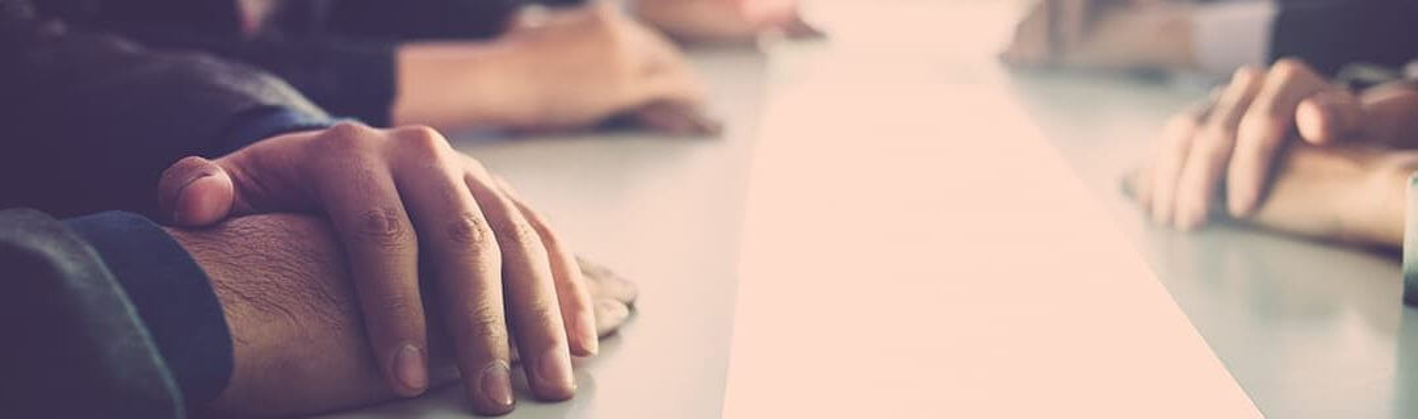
Range to the navy blue sleeve @ (166, 298)?
Answer: I'd say 32.5 inches.
